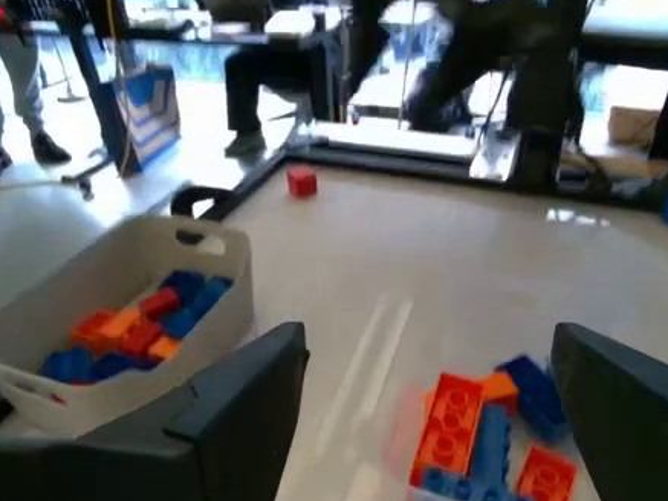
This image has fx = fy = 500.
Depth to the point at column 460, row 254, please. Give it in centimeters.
The camera is 54 centimeters from the point at column 460, row 254.
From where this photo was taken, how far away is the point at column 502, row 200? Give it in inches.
Its depth is about 25 inches.
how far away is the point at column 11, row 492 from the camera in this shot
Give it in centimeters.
It's about 4 centimeters away.
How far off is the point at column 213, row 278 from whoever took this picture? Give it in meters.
Somewhere near 0.48 meters.
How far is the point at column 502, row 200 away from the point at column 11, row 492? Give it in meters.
Straight line: 0.65 meters.
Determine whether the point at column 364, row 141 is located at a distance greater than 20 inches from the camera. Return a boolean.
true
